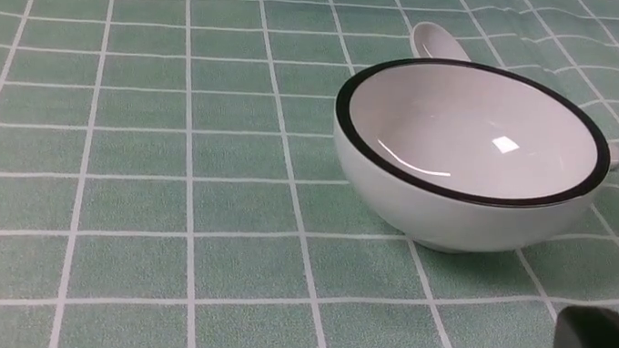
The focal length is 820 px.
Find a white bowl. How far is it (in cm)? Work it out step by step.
Location: (471, 151)
Edge pixels: (338, 155), (608, 155)
Apparent size = 608 - 338 = 270 px
Actual size ≈ 11.0 cm
Depth = focal length × actual size / apparent size = 820 × 11.0 / 270 = 33.4 cm
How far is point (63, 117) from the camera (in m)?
0.404
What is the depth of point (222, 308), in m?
0.311
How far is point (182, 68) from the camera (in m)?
0.459
